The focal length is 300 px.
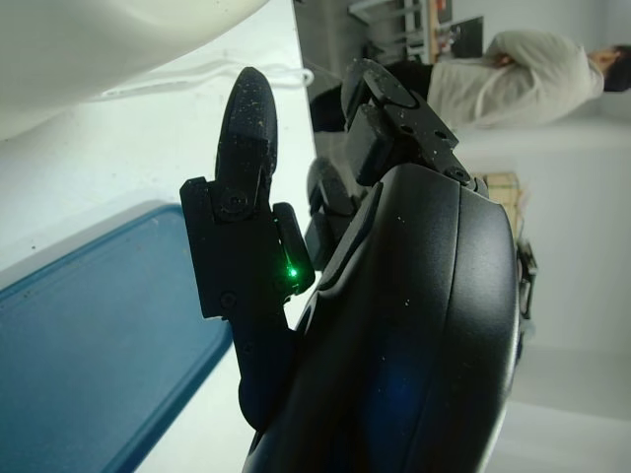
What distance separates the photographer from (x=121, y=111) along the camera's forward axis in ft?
0.738

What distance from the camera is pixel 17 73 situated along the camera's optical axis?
81 millimetres

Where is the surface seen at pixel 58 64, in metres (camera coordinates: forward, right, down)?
(0.077, -0.066, -0.045)

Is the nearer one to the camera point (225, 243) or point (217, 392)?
point (225, 243)

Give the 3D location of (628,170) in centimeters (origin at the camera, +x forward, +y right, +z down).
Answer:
(328.9, 373.3, -70.2)

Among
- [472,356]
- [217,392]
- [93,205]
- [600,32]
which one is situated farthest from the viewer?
[600,32]

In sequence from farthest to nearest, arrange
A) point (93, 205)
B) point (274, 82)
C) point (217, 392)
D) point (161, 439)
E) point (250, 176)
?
point (274, 82)
point (217, 392)
point (161, 439)
point (93, 205)
point (250, 176)

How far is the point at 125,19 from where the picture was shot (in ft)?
0.209

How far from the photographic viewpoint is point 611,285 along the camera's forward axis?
360.4 cm

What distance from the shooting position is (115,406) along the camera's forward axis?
21.3 cm

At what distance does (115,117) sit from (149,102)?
34 mm

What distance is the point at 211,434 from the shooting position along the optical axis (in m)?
0.295

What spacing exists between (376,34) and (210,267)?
4.492 meters

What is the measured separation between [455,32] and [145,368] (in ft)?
14.992

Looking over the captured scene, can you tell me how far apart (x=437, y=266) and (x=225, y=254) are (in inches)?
2.01

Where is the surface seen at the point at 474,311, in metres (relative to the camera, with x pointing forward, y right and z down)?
(0.062, 0.035, 0.017)

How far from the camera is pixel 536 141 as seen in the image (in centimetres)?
359.1

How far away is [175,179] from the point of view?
10.55 inches

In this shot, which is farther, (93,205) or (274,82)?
(274,82)

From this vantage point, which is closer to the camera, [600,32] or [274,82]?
[274,82]

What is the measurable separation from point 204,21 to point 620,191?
16.340ft

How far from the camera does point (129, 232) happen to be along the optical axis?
0.227 meters

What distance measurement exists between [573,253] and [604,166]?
3.626 feet
